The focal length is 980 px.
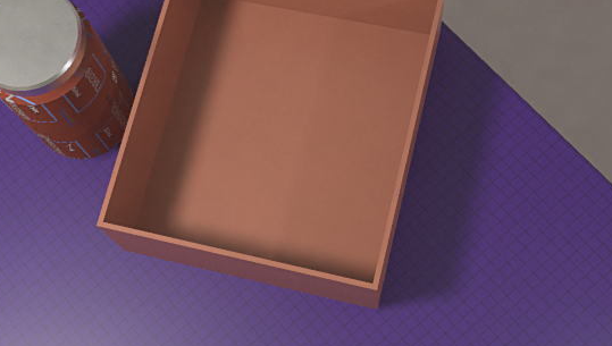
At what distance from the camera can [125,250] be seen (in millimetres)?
768

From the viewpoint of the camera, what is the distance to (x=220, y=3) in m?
0.826

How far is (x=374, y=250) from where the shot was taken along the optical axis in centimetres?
75.5

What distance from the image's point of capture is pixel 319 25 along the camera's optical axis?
32.01 inches

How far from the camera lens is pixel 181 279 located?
0.761m

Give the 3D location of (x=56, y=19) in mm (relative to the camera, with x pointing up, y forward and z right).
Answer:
(105, 669, -171)

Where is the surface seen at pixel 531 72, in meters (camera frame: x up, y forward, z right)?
(0.156, 1.546, 0.348)

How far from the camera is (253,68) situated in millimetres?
806

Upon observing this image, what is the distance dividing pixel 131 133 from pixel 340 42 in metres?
0.196

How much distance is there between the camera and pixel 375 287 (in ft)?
2.188

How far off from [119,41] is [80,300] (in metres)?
0.222

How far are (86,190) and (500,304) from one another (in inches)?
13.25

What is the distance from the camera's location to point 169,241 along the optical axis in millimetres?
687

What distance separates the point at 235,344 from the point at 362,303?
0.102 metres

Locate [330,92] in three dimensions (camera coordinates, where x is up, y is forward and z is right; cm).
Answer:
(6.5, 79.5, 2.0)

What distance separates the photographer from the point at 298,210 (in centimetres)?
76.8
